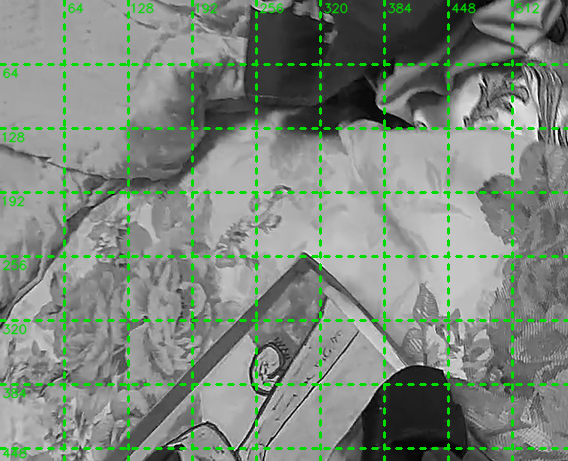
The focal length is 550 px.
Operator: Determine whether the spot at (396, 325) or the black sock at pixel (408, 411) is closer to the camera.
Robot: black sock at pixel (408, 411)
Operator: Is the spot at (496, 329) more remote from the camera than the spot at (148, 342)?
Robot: no
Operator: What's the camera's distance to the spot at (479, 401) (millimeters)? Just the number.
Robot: 256
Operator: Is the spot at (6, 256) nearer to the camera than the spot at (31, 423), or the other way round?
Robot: spot at (31, 423)
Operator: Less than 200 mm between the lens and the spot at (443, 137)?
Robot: no
